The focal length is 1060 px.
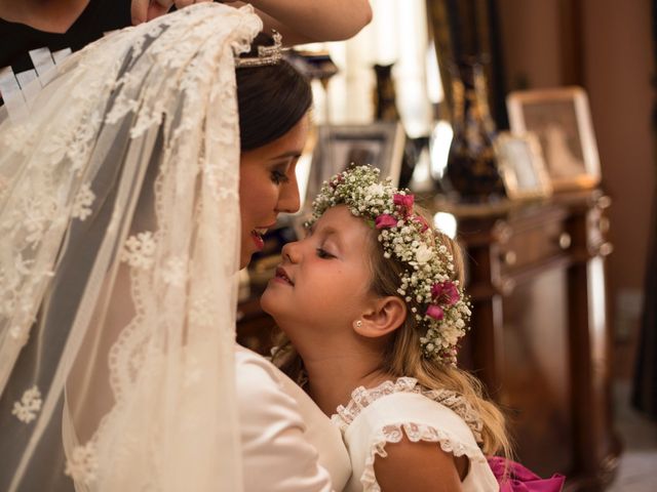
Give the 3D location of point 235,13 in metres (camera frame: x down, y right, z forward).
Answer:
(-0.31, -0.12, 1.41)

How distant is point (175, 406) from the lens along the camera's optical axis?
3.98ft

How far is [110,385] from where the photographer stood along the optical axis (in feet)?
4.10

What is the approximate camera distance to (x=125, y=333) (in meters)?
1.25

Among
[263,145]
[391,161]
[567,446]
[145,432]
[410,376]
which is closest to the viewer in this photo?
[145,432]

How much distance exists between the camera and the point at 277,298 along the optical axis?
179cm

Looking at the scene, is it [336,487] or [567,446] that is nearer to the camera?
[336,487]

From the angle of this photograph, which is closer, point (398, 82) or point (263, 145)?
point (263, 145)

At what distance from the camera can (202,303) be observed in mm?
1231

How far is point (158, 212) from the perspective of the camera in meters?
1.27

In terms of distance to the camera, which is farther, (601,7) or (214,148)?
(601,7)

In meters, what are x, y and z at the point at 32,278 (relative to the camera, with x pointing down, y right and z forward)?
(0.04, -0.37, 1.30)

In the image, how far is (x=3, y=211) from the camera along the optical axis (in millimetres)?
1376

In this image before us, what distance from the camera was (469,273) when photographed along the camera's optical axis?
129 inches

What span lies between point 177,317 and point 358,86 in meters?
3.37

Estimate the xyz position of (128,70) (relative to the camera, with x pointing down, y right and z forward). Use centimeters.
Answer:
(-23, -26, 136)

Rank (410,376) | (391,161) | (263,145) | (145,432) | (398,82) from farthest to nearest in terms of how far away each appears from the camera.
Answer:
1. (398,82)
2. (391,161)
3. (410,376)
4. (263,145)
5. (145,432)

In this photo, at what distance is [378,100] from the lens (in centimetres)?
354

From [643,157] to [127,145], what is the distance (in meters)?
4.34

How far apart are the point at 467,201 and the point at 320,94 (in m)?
0.94

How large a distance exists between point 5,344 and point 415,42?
378 centimetres

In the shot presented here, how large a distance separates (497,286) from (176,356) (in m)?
2.19

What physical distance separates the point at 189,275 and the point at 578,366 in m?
3.01
